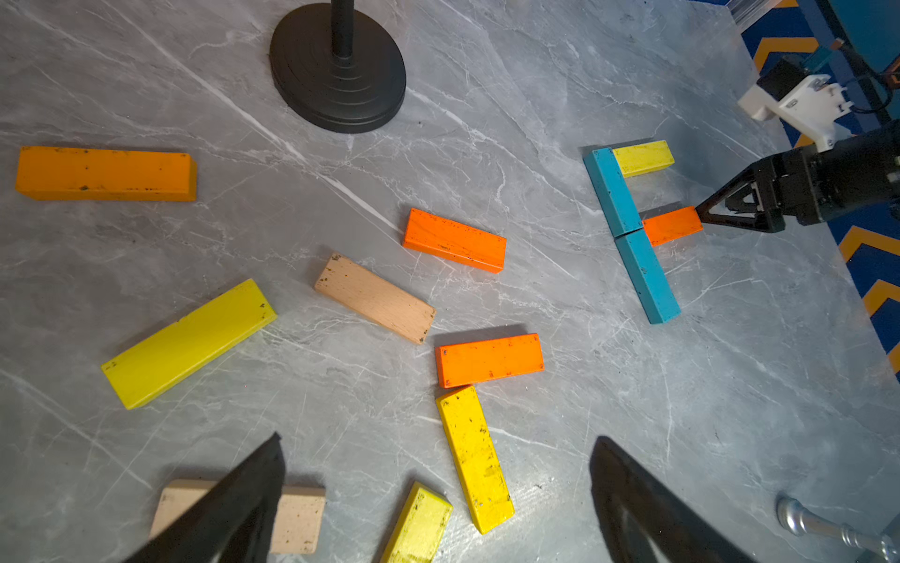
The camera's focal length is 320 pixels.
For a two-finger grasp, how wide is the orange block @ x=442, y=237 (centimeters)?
3.1 cm wide.

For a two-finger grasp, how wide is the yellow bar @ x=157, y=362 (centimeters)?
3.0 cm wide.

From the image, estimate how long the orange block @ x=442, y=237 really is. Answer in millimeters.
It measures roughly 87 mm.

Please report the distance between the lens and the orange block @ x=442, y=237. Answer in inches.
Somewhere near 10.3 in.

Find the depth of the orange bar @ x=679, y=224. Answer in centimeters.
35.4 cm.

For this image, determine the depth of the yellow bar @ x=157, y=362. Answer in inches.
Maybe 7.4 in.

